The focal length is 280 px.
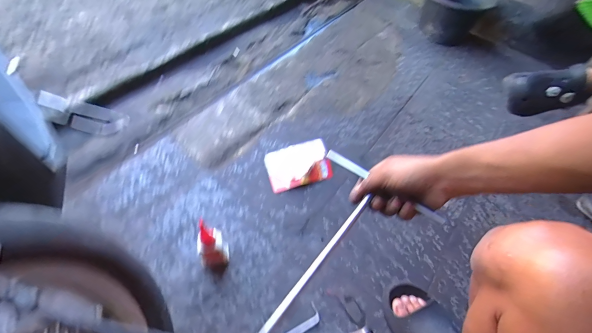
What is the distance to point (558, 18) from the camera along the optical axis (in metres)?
1.147

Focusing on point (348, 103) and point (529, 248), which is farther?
point (348, 103)

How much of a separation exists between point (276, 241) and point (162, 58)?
2.685 feet

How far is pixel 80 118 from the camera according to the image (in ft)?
2.224

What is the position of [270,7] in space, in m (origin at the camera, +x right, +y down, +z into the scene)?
(-0.122, -0.777, 1.373)

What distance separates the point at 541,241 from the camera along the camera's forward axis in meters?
0.254

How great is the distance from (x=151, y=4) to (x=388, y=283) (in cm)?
145.0

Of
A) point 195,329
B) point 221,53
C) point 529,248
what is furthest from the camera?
point 221,53

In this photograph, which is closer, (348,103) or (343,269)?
(343,269)

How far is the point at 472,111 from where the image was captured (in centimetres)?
99.2

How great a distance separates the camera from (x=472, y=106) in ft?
3.297

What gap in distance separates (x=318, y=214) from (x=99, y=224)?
1.685 feet

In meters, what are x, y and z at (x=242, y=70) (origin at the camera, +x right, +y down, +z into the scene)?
(-0.201, -0.361, 1.058)

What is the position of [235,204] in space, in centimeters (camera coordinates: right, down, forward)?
(-14.9, 9.5, 70.2)

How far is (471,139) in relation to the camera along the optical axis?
930mm

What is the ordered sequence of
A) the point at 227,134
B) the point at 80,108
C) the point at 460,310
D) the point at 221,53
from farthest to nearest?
the point at 221,53
the point at 227,134
the point at 80,108
the point at 460,310

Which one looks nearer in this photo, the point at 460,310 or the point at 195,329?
the point at 195,329

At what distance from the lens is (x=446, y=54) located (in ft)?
3.825

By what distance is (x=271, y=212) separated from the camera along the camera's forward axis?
2.312ft

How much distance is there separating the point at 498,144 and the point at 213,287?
1.855ft

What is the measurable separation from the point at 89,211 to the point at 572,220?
1240mm

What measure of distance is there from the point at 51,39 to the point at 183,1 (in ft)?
1.776

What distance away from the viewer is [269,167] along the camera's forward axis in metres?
0.770
